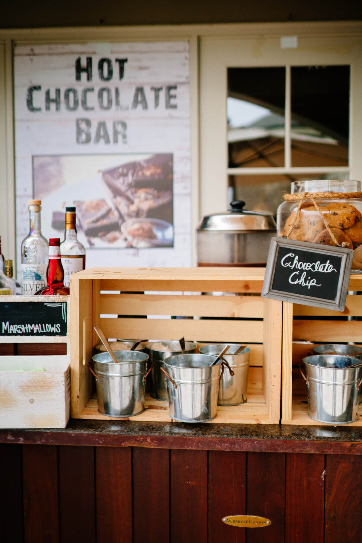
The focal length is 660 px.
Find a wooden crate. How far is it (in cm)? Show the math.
Pixel: (196, 328)
Edge pixels: (70, 313), (281, 343)
Size in the image = √((281 - 70)² + (343 - 313)²) = 213 px
Actual size ≈ 51.6 cm
Depth = focal length × actual size / size in the image = 660 × 51.6 / 213 = 159.9 cm
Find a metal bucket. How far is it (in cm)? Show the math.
Pixel: (192, 386)
Edge pixels: (192, 354), (193, 422)
Size in the image = √((193 - 192)² + (422 - 354)²) = 68 px
Actual size ≈ 14.4 cm
Depth = focal length × actual size / size in the image = 660 × 14.4 / 68 = 139.8 cm
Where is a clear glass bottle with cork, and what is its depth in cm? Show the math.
Pixel: (34, 253)
Edge pixels: (32, 294), (36, 199)
Size in the image = √((36 - 32)² + (294 - 199)²) = 95 px
Actual size ≈ 22.2 cm
Depth = focal length × actual size / size in the image = 660 × 22.2 / 95 = 154.2 cm
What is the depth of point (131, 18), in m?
2.636
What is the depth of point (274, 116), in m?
2.648
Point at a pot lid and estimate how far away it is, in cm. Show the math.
Pixel: (237, 220)
Edge pixels: (200, 220), (273, 219)
Size in the image = √((273 - 200)² + (220 - 219)²) = 73 px
Actual size ≈ 21.7 cm
Depth = focal length × actual size / size in the image = 660 × 21.7 / 73 = 196.2 cm
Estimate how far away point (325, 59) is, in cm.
260.0
